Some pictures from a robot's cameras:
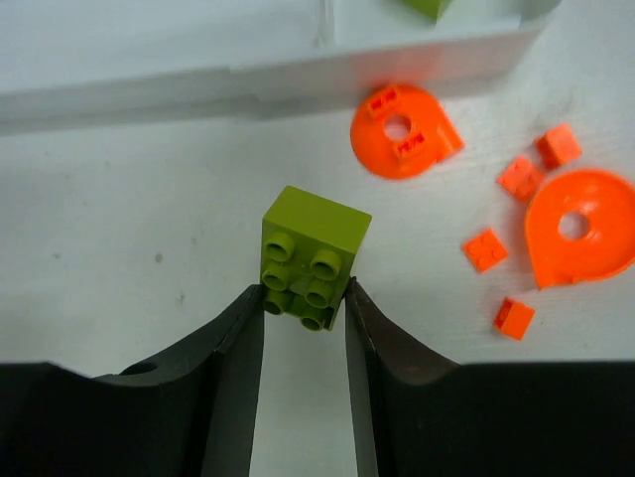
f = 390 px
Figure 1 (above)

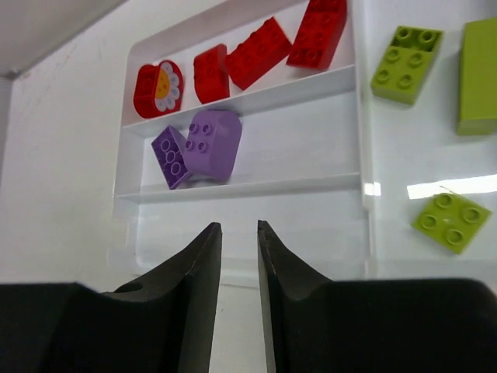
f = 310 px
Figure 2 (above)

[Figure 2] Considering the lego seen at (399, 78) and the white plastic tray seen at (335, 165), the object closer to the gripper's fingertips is the white plastic tray.
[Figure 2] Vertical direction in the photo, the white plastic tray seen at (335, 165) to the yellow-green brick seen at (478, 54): up.
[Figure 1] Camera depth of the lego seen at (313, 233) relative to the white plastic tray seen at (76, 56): closer.
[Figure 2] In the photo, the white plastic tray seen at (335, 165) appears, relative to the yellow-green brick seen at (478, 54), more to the left.
